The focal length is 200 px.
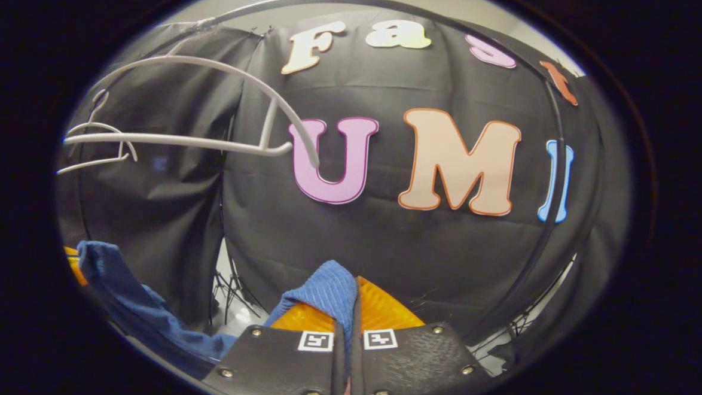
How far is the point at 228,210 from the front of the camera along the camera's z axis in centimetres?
69.6

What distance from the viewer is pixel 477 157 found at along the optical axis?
0.412 meters

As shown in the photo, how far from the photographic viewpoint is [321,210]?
575mm

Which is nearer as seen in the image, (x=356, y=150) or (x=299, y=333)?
(x=299, y=333)

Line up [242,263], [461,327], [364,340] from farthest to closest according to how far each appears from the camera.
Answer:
[242,263] → [461,327] → [364,340]

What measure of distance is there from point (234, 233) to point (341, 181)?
0.551 metres

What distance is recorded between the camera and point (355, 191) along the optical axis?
0.533m

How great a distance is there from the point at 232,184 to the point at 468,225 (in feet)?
2.846

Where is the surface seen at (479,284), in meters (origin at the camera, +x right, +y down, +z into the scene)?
(0.427, 0.321, 0.458)

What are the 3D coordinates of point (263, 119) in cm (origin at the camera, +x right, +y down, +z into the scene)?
(-32.5, -33.6, 60.7)

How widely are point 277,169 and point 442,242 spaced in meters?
0.585

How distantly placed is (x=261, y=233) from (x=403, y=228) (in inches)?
20.21

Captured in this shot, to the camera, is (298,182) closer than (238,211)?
Yes

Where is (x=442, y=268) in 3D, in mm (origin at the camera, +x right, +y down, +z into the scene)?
(282, 243, 494)

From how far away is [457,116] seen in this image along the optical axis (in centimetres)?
41.4

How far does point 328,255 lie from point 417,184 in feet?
1.218

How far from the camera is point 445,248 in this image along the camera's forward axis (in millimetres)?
488

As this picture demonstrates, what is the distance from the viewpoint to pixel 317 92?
0.531 meters

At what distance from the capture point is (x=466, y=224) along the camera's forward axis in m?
0.463

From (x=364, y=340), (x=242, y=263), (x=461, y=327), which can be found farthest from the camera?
(x=242, y=263)

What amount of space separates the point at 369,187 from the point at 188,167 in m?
0.656

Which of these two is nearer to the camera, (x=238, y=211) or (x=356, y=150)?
(x=356, y=150)

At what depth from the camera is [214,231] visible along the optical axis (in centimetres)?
64.7
